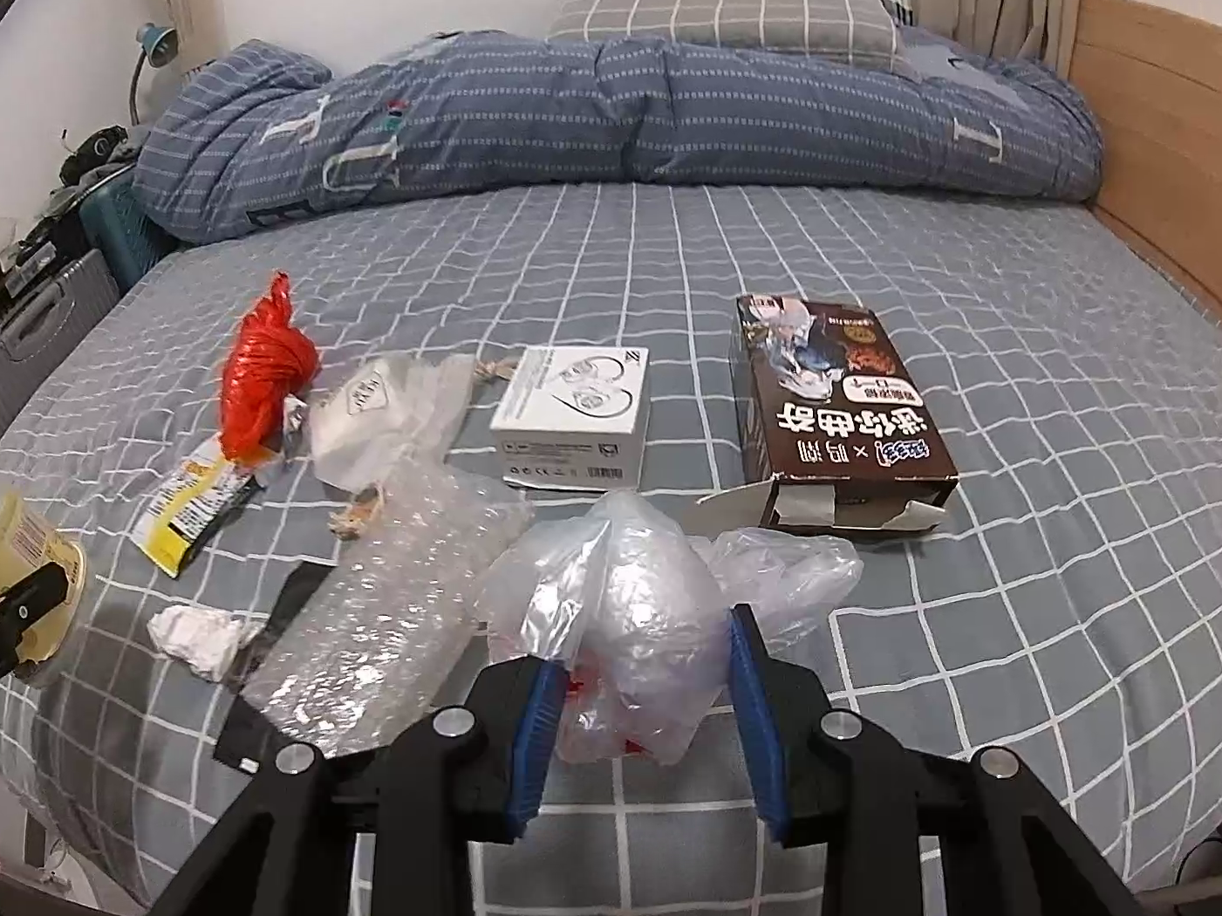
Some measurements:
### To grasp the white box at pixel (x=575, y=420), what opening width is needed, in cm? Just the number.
7.5

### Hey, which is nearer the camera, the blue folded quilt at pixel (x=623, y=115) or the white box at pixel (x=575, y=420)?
white box

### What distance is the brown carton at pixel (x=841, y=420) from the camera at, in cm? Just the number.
24.0

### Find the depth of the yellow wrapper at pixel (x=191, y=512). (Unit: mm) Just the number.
244

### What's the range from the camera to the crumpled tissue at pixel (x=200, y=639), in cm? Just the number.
18.2

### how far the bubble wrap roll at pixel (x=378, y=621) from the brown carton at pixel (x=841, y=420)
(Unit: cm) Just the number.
21.6

